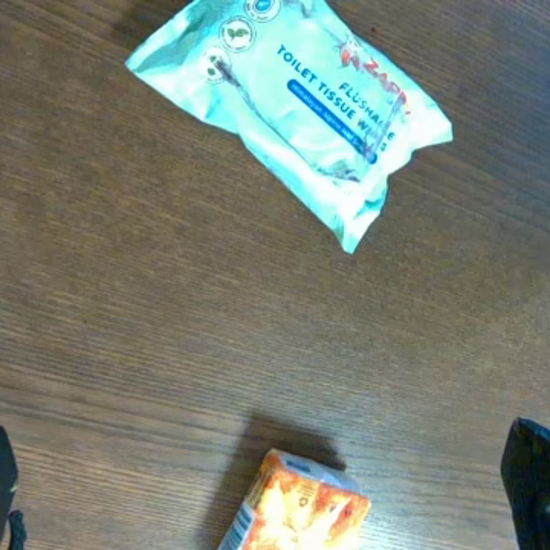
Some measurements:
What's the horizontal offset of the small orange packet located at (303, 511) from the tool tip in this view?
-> right by 1.9 centimetres
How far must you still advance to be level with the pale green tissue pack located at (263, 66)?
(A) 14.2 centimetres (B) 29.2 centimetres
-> A
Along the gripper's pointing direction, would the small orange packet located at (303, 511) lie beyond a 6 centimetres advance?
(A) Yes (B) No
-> A
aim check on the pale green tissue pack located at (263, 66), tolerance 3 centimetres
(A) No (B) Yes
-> A
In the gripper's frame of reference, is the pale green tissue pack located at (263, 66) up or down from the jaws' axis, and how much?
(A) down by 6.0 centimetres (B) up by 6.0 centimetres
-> B
